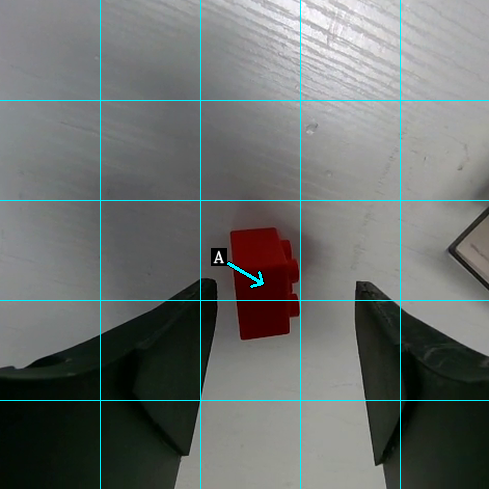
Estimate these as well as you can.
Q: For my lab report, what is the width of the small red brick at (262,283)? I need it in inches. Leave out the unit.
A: 0.9
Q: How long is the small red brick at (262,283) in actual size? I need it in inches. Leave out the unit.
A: 1.7
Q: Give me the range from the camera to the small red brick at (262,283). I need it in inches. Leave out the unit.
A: 5.7
